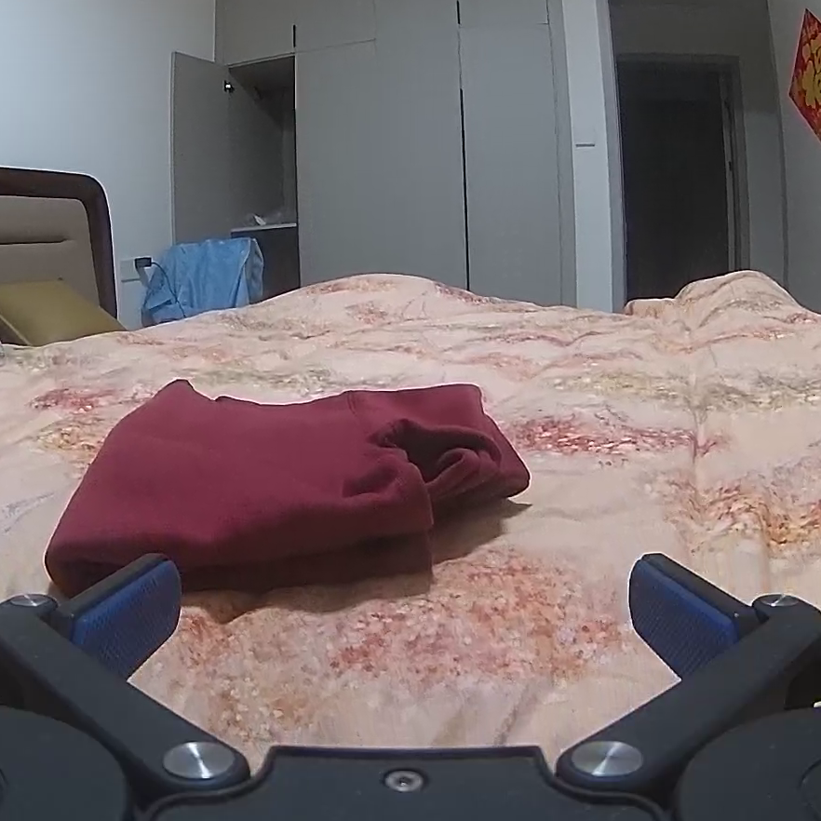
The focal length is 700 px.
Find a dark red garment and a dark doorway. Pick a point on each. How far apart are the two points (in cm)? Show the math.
Dark red garment: pixel (248, 496), depth ≈ 31.8 cm
Dark doorway: pixel (673, 105), depth ≈ 401.3 cm
Gap in the image plane ≈ 262.9 cm
Depth gap = 401.3 - 31.8 = 369.5 cm
Total distance = √(gap in the image plane² + depth gap²) = √(262.9² + 369.5²) = 453.5 cm
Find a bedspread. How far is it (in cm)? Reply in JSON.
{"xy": [734, 433], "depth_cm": 52.5}
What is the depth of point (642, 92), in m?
4.010
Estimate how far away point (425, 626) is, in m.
0.269
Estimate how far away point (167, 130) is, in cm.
288.0
